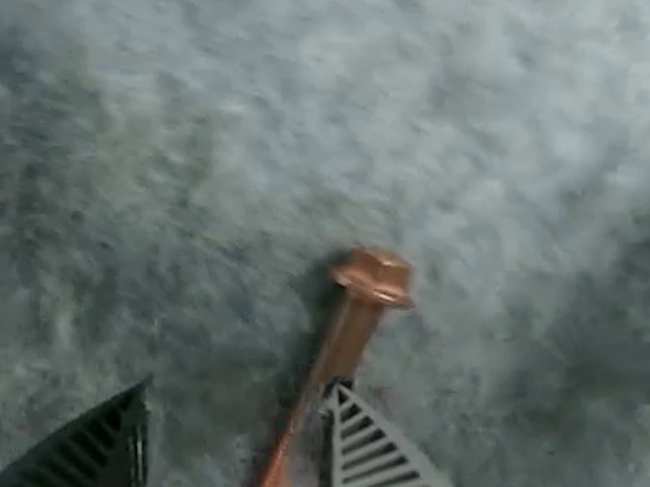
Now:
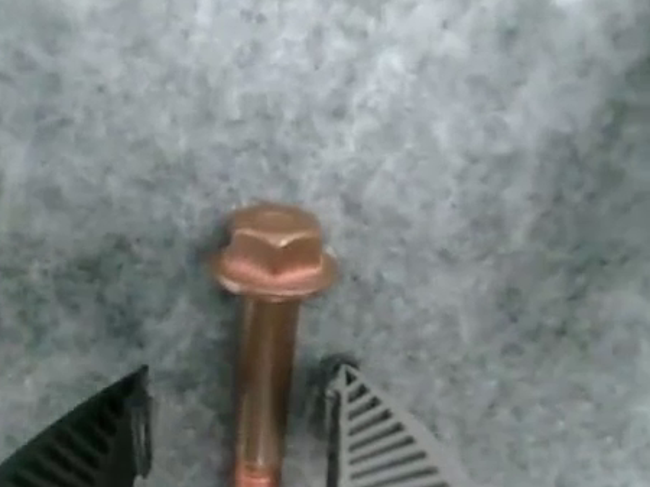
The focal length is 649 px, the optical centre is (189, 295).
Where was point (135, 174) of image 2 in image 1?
[297, 197]
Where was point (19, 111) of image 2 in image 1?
[240, 130]
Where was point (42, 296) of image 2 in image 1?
[195, 259]
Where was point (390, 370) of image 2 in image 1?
[422, 409]
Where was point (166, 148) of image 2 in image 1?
[326, 188]
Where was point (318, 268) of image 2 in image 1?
[404, 299]
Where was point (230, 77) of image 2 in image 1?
[386, 158]
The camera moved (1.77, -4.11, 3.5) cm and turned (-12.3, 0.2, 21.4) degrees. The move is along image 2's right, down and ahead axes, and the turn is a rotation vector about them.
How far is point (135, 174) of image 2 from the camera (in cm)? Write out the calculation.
Same point in image 1: (297, 197)
Lens distortion: small
With the camera's turn undone = (297, 197) rotated by (12.3, -0.2, -21.4) degrees = (229, 15)
Shift in y = 15 − 174 = -159 px
Pixels from centre = 15 − 295 = -280 px
Depth = (focal length × move down − pixels from centre × move ahead) / shift = (649 × (-4.11) − (-280) × 3.5) / (-159) = (-2667.39 − (-980)) / (-159) = -1687.39 / (-159) = 10.6 cm
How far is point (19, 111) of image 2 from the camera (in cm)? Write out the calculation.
Same point in image 1: (240, 130)
Lens distortion: small
With the camera's turn undone = (240, 130) rotated by (12.3, -0.2, -21.4) degrees = (146, -34)
Shift in y = -34 − 111 = -145 px
Pixels from centre = -34 − 295 = -329 px
Depth = (focal length × move down − pixels from centre × move ahead) / shift = (649 × (-4.11) − (-329) × 3.5) / (-145) = (-2667.39 − (-1151.5)) / (-145) = -1515.89 / (-145) = 10.5 cm
